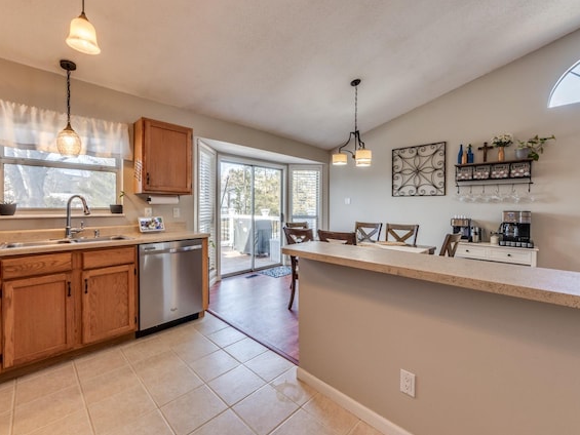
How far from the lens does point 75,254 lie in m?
2.14

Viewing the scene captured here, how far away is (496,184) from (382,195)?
5.37ft

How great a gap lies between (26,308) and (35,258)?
1.19 feet

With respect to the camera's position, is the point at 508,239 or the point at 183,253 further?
the point at 508,239

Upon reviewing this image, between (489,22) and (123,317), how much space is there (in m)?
4.60

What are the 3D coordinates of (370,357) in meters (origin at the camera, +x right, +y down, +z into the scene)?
(0.45, 0.79, 1.50)

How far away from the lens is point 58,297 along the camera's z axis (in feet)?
6.78

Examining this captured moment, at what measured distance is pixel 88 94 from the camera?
264cm

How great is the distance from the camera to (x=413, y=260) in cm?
137

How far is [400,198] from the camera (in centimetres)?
456

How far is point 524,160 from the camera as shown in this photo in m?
3.38

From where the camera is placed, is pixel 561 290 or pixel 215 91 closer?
pixel 561 290

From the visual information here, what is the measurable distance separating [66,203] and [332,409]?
2.92m

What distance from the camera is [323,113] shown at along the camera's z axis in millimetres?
4076

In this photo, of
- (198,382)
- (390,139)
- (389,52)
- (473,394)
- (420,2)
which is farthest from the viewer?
(390,139)

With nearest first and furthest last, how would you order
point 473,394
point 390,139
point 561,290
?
point 561,290 → point 473,394 → point 390,139

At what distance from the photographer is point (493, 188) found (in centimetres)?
371

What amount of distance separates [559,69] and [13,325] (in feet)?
19.8

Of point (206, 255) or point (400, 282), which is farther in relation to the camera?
point (206, 255)

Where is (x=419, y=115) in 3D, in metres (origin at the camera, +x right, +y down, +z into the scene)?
(2.12, -1.67, 4.35)

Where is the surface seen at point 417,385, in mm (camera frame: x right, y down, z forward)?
(630, 830, 1311)

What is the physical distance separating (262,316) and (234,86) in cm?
262

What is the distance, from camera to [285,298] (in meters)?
3.56
